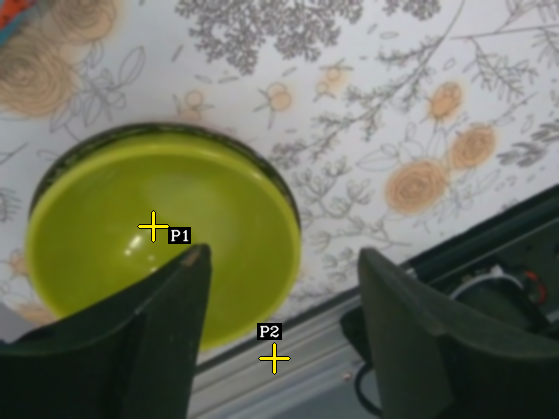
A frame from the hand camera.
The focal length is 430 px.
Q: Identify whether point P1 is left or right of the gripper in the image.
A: Left.
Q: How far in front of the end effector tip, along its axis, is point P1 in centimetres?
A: Roughly 5 cm ahead of the tips.
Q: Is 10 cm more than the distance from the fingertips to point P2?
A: no
